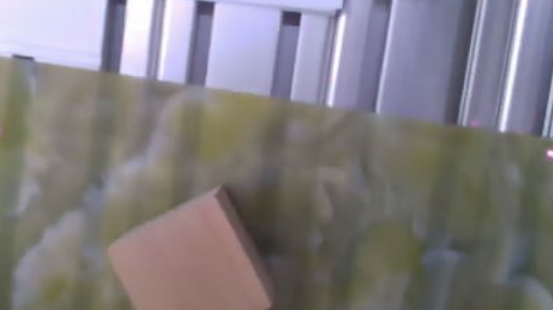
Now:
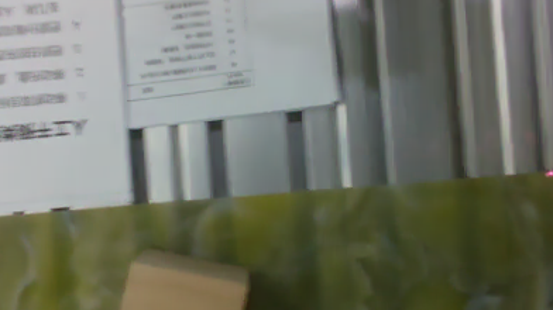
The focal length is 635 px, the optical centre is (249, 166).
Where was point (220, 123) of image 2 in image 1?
[212, 5]
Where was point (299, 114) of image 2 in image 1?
[297, 16]
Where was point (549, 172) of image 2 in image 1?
[544, 138]
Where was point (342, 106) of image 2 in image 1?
[343, 16]
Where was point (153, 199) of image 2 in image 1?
[122, 70]
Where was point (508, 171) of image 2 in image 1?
[502, 126]
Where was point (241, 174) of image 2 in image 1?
[222, 65]
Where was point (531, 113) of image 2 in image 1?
[543, 70]
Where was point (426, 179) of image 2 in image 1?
[414, 116]
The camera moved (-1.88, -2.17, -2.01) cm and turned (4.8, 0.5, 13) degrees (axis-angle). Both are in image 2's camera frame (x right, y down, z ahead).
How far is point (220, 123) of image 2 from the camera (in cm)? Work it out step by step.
In image 1: (212, 5)
Lens distortion: small
With the camera's turn undone = (212, 5) rotated by (-4.8, -0.5, -13) degrees = (178, 73)
Disparity in y = 73 − 123 = -50 px
Pixels from centre = 73 − 166 = -93 px
Depth = (focal length × move down − pixels from centre × move ahead) ÷ disparity = (635 × (-2.17) − (-93) × (-2.01)) ÷ (-50) = (-1377.95 − 186.93) ÷ (-50) = -1564.88 ÷ (-50) = 31.3 cm
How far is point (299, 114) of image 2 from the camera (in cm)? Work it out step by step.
In image 1: (297, 16)
Lens distortion: small
With the camera's turn undone = (297, 16) rotated by (-4.8, -0.5, -13) degrees = (262, 65)
Disparity in y = 65 − 114 = -49 px
Pixels from centre = 65 − 166 = -101 px
Depth = (focal length × move down − pixels from centre × move ahead) ÷ disparity = (635 × (-2.17) − (-101) × (-2.01)) ÷ (-49) = (-1377.95 − 203.01) ÷ (-49) = -1580.96 ÷ (-49) = 32.3 cm
